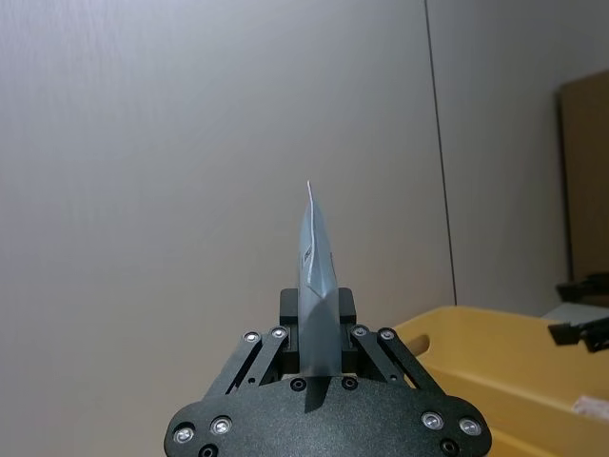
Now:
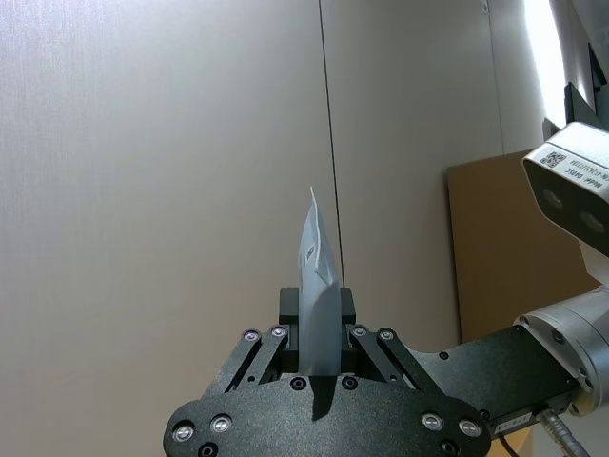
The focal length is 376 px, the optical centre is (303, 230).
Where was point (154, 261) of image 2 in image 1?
[267, 193]
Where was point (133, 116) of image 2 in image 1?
[237, 47]
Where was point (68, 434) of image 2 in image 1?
[209, 350]
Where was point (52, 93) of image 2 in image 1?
[164, 28]
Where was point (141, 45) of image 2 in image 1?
out of view
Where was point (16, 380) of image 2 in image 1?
[164, 301]
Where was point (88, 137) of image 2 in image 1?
[199, 71]
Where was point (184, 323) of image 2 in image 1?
[297, 254]
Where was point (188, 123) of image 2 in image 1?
[288, 50]
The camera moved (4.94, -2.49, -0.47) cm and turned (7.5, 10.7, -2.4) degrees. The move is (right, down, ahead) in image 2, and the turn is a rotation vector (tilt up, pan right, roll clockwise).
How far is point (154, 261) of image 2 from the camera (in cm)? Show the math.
Match in image 1: (267, 193)
Lens distortion: small
With the camera's turn undone = (267, 193) rotated by (-7.5, -10.7, 2.4) degrees = (195, 239)
Parallax in x = 195 − 154 = 41 px
Pixels from centre = 195 − 303 = -108 px
Depth = (focal length × move right − pixels from centre × move ahead) / parallax = (376 × 4.94 − (-108) × (-0.47)) / 41 = (1857.44 − 50.76) / 41 = 1806.68 / 41 = 44.1 cm
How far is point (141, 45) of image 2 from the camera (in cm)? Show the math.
Match in image 1: out of view, so can't triangulate
Estimated depth ≈ 44.2 cm
